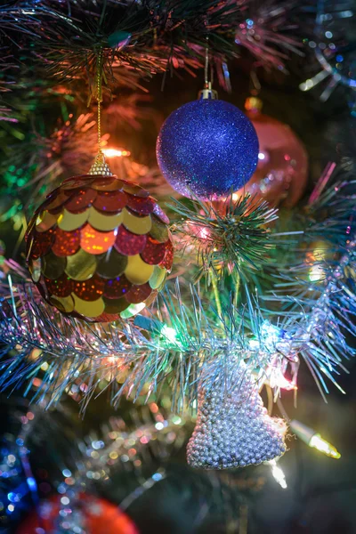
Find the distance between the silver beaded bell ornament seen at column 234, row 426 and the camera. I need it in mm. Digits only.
394
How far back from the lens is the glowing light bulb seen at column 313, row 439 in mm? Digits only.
432
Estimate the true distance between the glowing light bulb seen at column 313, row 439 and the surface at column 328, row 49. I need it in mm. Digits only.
242
